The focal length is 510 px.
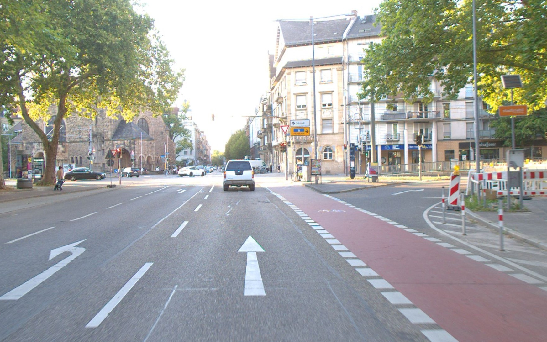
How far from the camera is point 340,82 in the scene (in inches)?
2903

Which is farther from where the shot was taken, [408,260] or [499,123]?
[499,123]

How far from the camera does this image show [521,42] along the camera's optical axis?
22.6 meters

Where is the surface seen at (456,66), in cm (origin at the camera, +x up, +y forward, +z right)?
(527, 2679, 972)

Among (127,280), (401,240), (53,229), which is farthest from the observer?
(53,229)

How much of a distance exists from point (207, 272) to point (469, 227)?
6.72m

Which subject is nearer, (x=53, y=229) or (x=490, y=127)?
(x=53, y=229)

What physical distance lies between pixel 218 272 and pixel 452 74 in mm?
23066

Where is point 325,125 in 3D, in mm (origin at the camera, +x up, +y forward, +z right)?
(6367, 74797, 7702)

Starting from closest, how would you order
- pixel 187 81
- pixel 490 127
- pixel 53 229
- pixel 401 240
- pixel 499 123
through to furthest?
pixel 401 240 < pixel 53 229 < pixel 187 81 < pixel 499 123 < pixel 490 127

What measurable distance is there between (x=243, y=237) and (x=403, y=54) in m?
19.8

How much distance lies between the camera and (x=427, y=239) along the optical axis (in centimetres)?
999

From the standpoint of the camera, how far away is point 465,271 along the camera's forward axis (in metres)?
7.17

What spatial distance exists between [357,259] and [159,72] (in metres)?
37.1

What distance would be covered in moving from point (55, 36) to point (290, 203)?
12.5m

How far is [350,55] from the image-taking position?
73.2 meters

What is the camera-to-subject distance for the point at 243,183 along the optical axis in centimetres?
3097

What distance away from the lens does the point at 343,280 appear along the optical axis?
666cm

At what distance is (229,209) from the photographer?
16.7 m

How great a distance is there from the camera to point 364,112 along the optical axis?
72.8 m

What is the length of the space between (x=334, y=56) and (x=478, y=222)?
209 feet

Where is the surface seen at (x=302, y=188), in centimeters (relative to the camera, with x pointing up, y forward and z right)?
(-93, 2893, 166)

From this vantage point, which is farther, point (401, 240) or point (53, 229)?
point (53, 229)
